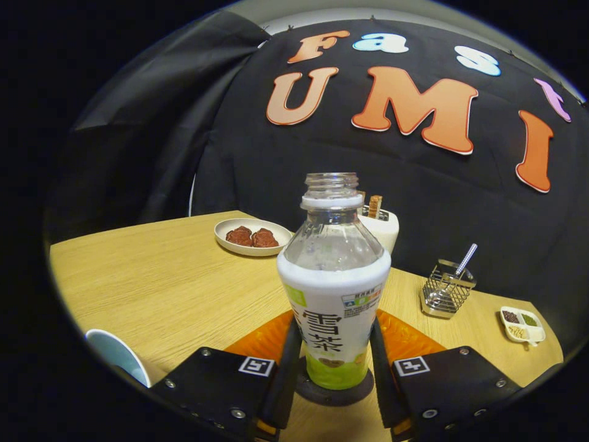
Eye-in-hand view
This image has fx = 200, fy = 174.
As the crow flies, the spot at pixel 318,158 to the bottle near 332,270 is 52.6 cm.
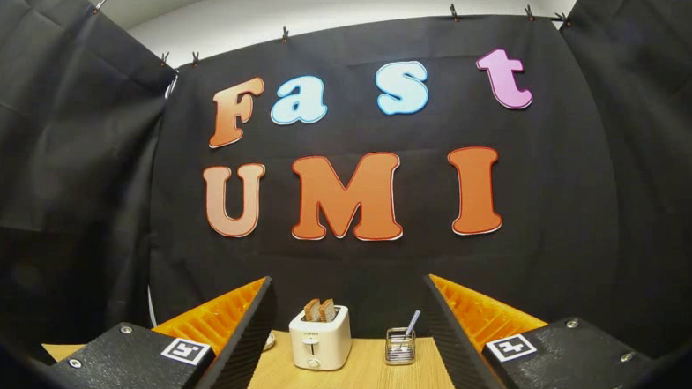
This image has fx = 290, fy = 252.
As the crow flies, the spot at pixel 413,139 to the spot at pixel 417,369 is 70.5 cm.
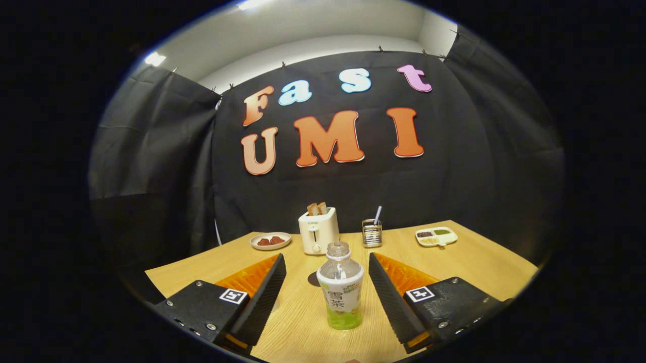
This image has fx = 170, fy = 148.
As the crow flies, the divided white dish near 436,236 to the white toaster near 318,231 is 39.8 cm.
